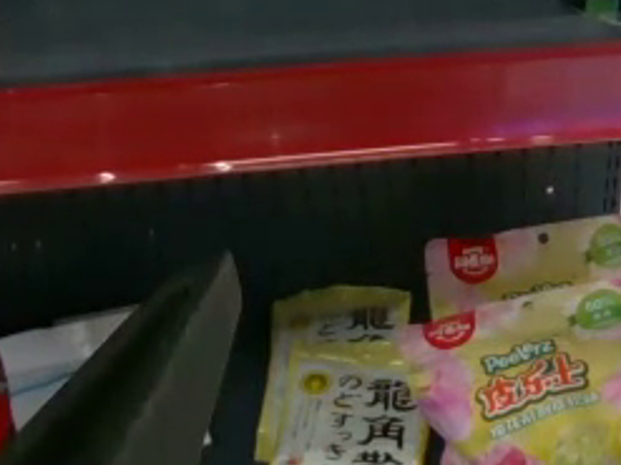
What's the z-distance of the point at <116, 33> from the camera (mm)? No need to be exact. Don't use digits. three hundred eighty-nine millimetres
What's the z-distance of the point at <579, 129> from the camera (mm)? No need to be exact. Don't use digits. three hundred fifty-one millimetres
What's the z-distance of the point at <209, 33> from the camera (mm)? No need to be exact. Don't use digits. three hundred seventy-eight millimetres
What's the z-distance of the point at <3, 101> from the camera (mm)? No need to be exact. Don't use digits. three hundred sixty-six millimetres
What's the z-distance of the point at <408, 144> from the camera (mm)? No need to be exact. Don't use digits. three hundred fifty-nine millimetres
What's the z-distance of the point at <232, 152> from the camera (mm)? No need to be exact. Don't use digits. three hundred sixty-four millimetres
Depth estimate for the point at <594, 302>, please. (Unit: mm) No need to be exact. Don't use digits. five hundred thirty-seven millimetres
